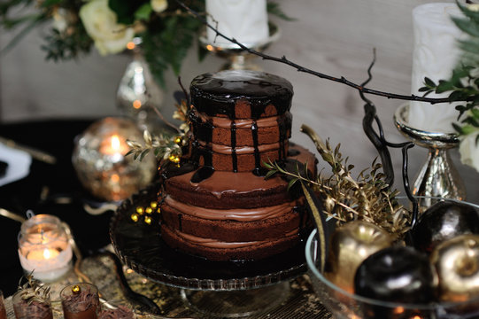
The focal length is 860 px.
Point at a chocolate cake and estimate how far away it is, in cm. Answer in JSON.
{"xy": [235, 171], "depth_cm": 107.0}
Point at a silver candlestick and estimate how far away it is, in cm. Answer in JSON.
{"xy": [435, 163], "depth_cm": 110.5}
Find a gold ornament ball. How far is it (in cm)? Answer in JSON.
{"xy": [353, 250], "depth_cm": 91.7}
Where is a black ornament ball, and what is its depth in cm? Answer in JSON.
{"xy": [397, 276], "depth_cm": 86.1}
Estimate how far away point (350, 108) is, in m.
1.433
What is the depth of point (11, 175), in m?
1.459
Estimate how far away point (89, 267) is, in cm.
124.0
